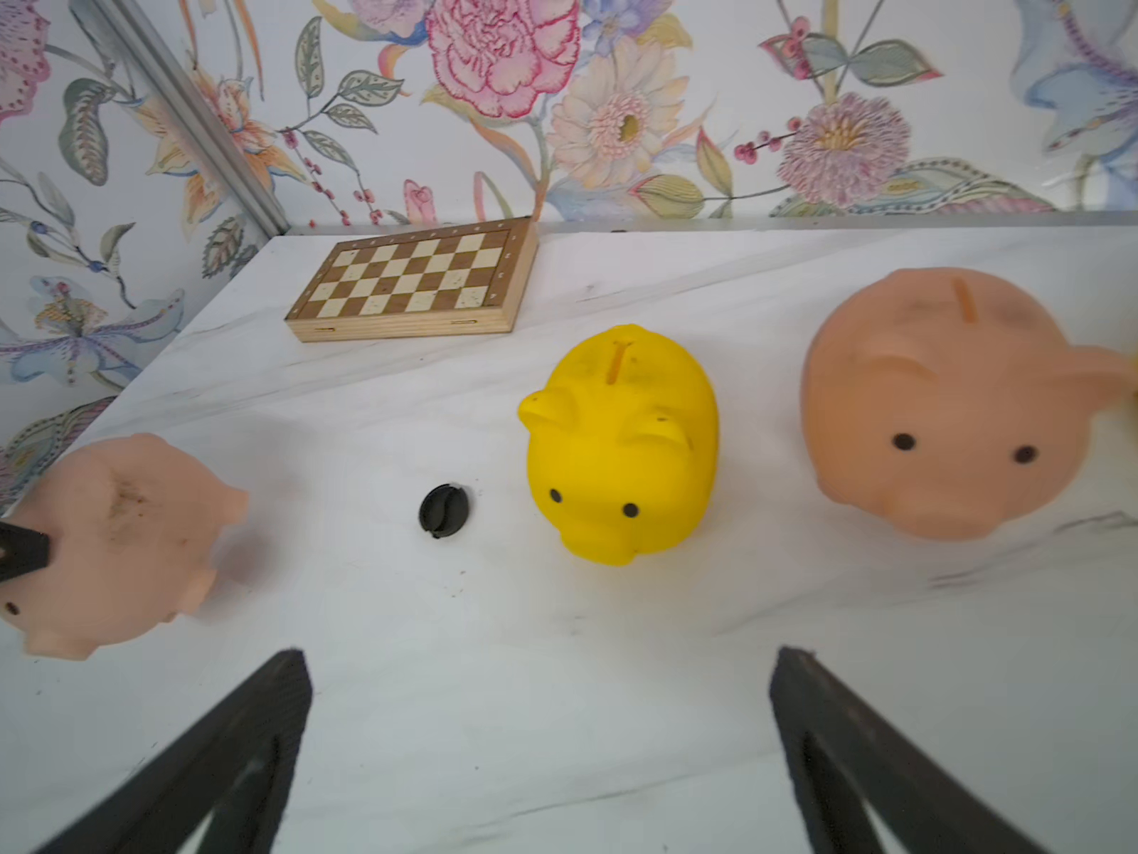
### What's the minimum gripper opening that fits around the bright yellow plastic piggy bank at (622, 443)? A rough figure will do.
4 inches.

### Please report the distance between the lens and the white marble-patterned tabletop at (535, 754). A rough figure will do.
9 inches.

### I need to know which of the brown-and-cream checkered wooden chessboard at (415, 285) and the small black round plug at (443, 511) is farther from the camera.
The brown-and-cream checkered wooden chessboard.

